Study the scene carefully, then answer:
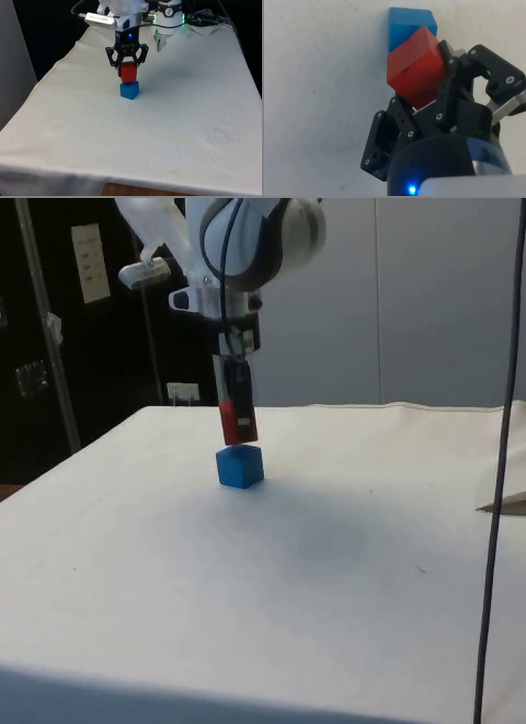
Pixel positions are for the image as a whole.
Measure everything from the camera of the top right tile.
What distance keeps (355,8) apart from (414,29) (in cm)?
8.3

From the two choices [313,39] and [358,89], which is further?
[358,89]

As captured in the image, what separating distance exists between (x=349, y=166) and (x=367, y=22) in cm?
28.7

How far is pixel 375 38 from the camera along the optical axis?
0.319 m

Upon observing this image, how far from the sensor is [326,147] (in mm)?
443

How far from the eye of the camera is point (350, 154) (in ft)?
1.505

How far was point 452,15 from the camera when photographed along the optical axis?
0.306 meters

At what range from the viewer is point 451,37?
325 millimetres

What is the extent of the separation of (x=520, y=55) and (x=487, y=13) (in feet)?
0.273

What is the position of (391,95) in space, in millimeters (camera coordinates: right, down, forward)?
(-7, -11, 377)

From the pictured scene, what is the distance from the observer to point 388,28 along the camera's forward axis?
300mm

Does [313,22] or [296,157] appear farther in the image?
[296,157]

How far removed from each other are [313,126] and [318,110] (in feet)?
0.119

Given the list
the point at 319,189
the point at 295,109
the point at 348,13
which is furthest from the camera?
the point at 319,189

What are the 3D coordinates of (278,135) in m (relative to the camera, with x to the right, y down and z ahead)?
(-0.196, 0.056, 0.419)

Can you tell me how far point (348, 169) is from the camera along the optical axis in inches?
19.09

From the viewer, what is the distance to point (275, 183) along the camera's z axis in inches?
19.78
